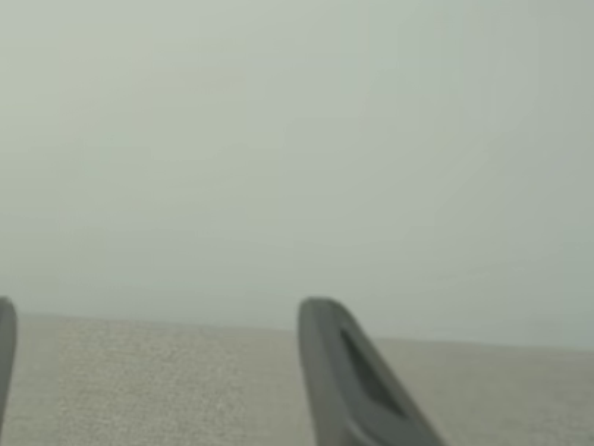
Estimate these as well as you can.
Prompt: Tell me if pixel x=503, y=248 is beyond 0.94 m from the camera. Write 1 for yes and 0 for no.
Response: 0

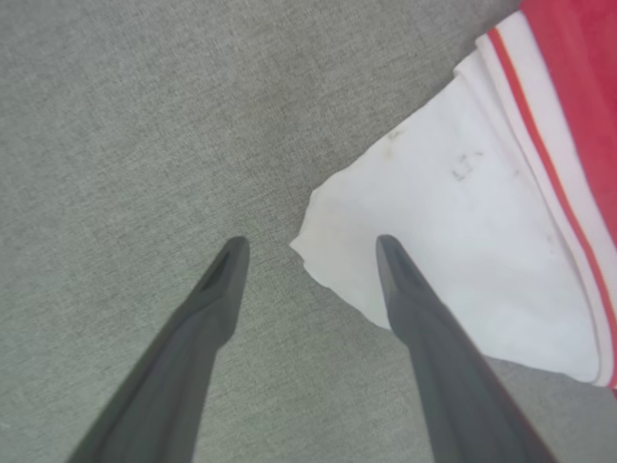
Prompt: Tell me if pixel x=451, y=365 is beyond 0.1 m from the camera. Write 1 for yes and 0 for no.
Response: 0

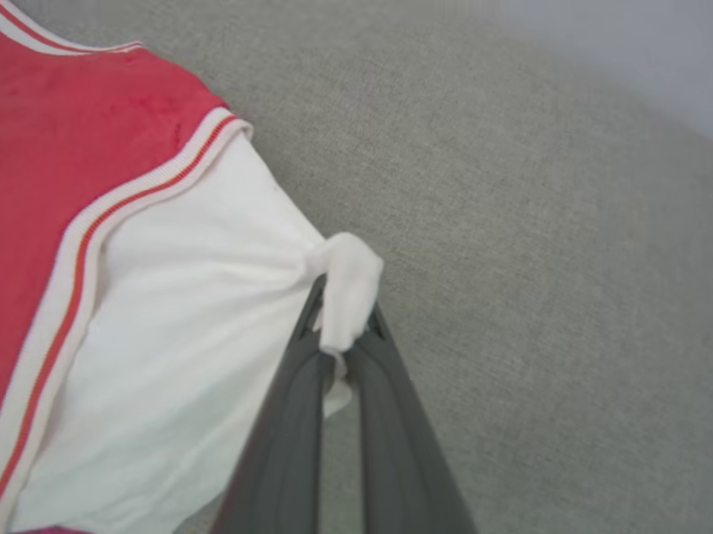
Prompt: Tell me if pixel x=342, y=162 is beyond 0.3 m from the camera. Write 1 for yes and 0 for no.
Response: 0

